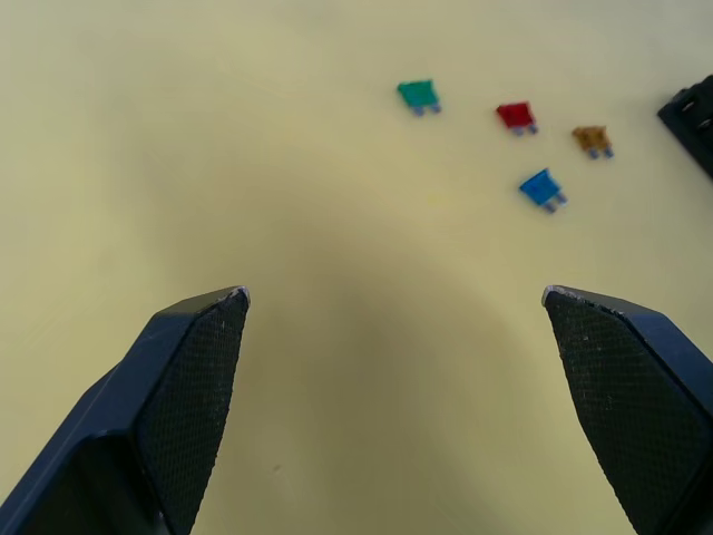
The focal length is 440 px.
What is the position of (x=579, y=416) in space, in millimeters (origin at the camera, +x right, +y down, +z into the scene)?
(44, 30, 86)

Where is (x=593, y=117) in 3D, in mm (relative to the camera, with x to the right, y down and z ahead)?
(129, -81, 237)

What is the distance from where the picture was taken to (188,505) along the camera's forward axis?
2.69 inches

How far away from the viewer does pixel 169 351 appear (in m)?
0.064

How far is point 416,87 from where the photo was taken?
0.213m

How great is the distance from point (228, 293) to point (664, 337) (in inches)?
3.08

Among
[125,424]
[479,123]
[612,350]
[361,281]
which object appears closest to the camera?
[125,424]

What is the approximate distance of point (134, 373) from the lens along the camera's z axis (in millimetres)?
61

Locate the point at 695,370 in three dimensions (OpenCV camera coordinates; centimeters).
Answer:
(4.9, 1.5, 6.2)

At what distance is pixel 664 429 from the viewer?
0.062 meters

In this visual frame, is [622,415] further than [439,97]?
No

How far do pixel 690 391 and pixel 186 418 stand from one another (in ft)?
0.240

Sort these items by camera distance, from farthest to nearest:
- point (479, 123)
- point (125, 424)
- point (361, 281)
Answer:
point (479, 123) → point (361, 281) → point (125, 424)

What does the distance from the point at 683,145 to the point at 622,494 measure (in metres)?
0.245

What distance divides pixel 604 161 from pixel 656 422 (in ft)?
0.633

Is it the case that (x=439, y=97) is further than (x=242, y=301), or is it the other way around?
(x=439, y=97)

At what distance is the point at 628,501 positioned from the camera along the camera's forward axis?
0.070m

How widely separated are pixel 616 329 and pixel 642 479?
0.023 metres

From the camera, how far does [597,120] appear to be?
0.775 ft

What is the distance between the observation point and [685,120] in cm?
24.2

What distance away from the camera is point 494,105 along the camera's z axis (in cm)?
22.2

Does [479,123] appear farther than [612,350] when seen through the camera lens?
Yes

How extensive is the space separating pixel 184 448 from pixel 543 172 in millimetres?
193
